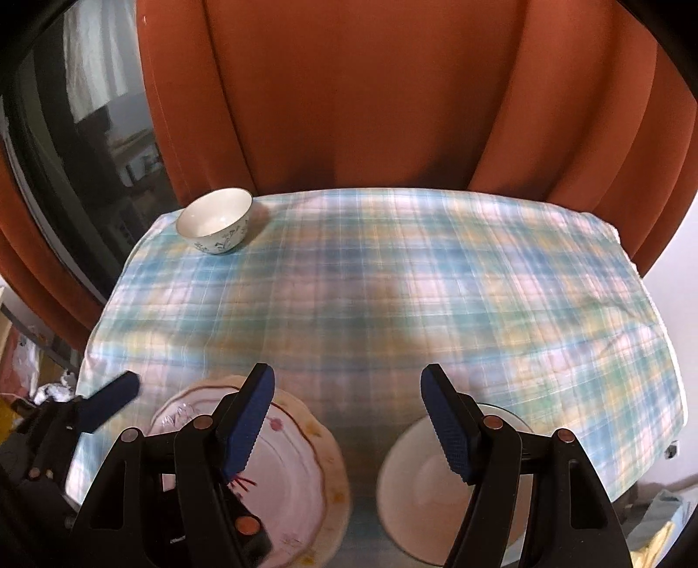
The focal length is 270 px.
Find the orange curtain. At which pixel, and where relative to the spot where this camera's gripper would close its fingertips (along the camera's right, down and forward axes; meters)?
[370,95], offset (0.035, -0.354, 0.203)

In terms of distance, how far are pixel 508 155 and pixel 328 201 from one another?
36.0 cm

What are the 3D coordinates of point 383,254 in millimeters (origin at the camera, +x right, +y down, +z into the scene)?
(53, -66, 384)

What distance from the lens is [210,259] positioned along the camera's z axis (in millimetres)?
382

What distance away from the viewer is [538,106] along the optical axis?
287mm

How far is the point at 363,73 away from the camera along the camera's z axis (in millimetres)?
296

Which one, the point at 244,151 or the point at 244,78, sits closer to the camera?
the point at 244,78

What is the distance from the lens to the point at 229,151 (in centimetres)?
38.5

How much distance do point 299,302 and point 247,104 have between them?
323 millimetres

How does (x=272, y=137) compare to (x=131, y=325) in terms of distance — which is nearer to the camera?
(x=131, y=325)

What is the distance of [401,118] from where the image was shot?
1.212 feet

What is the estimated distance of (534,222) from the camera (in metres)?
0.445

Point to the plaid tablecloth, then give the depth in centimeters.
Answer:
(392, 284), 35.1 centimeters

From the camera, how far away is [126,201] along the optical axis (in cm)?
106.2

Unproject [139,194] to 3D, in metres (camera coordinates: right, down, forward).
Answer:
(-1.658, -0.837, 1.555)

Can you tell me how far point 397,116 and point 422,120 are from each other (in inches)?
1.76

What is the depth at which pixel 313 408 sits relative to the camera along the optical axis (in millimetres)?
256

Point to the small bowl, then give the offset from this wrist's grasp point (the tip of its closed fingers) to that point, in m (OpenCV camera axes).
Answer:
[216,220], offset (-0.217, -0.167, 0.266)

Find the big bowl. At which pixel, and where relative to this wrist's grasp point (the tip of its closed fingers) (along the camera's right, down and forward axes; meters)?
(419, 485), offset (0.051, 0.099, 0.029)

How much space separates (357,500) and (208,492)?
0.694ft

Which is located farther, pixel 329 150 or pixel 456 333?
pixel 329 150
